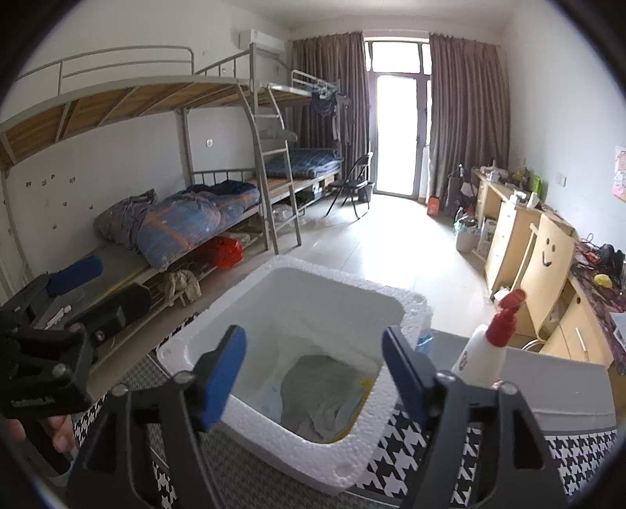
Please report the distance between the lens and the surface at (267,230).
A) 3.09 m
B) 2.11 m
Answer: B
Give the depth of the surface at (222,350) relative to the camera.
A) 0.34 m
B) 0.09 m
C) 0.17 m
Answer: B
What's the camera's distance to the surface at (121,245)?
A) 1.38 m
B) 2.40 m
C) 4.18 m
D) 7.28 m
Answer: A
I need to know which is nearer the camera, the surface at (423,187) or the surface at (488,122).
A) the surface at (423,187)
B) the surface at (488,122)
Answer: B
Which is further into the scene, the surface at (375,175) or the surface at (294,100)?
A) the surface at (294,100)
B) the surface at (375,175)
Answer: B
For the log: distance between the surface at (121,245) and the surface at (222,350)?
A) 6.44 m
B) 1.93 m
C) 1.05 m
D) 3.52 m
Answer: B
